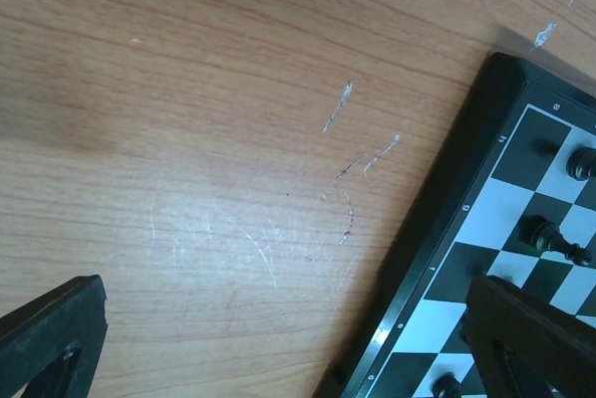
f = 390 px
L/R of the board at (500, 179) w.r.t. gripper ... Right.
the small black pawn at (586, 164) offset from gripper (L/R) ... 13.4 cm to the right.
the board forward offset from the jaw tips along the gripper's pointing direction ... 7.5 cm.
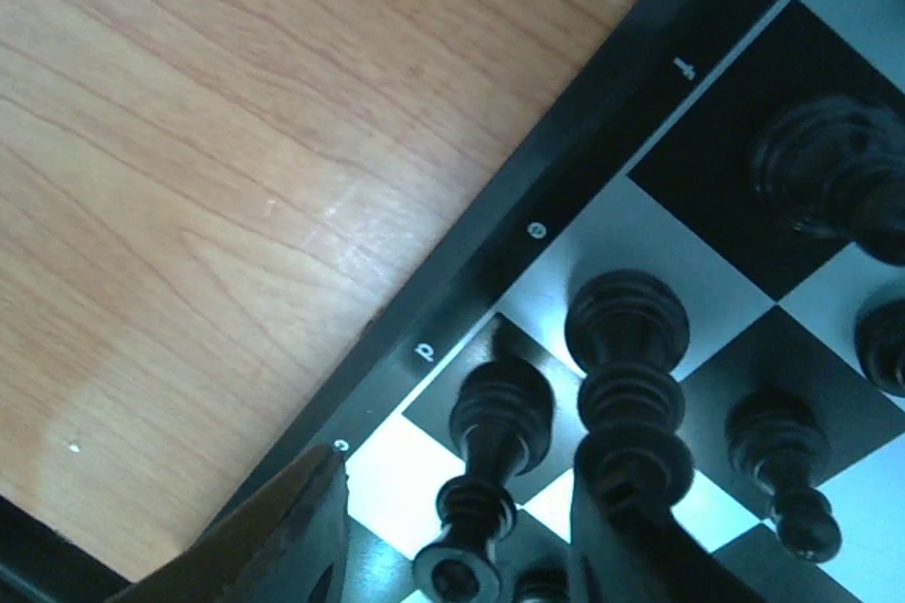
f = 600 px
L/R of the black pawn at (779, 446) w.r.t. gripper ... Right.
